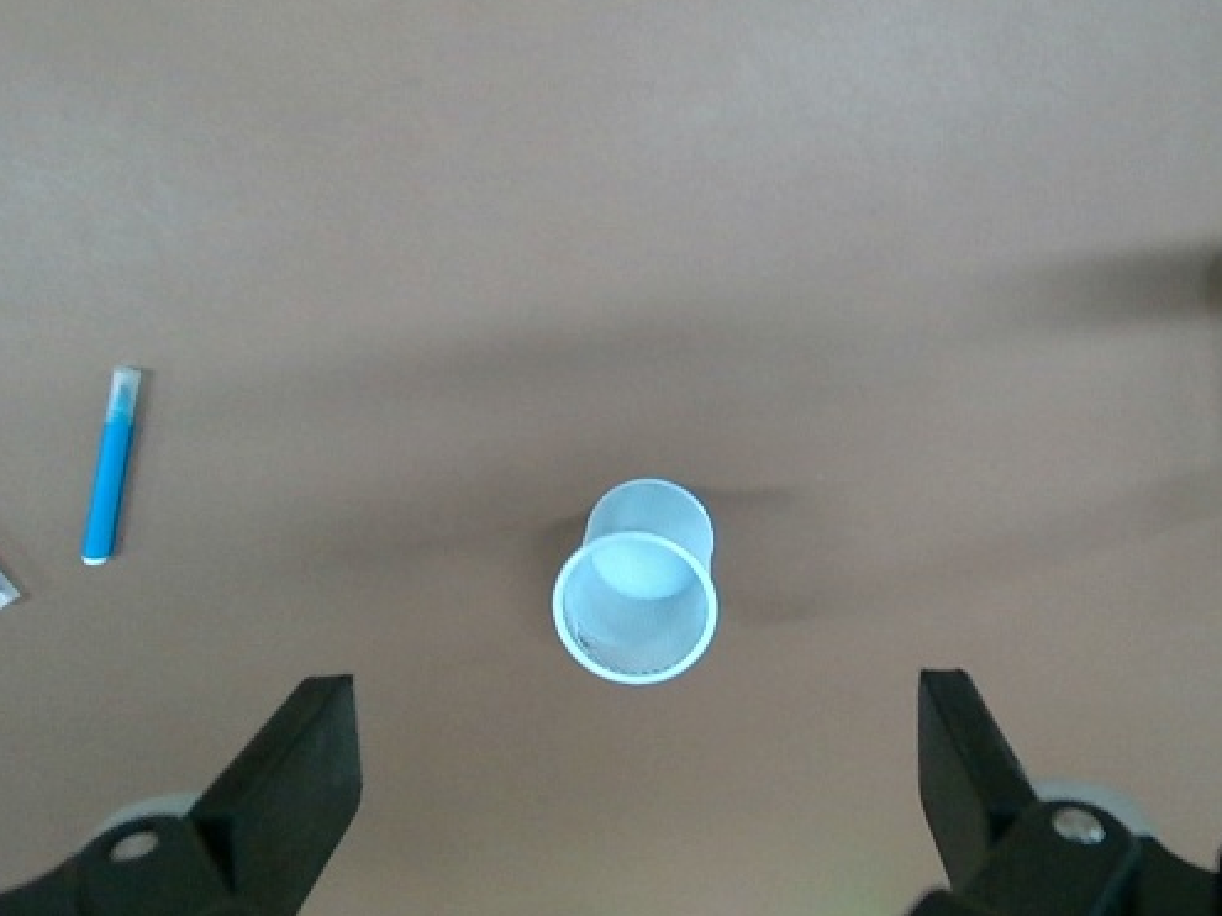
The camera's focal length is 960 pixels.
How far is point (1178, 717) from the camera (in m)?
0.628
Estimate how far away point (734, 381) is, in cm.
59.6
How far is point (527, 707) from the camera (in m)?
0.639
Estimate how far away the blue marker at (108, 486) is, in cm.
63.0
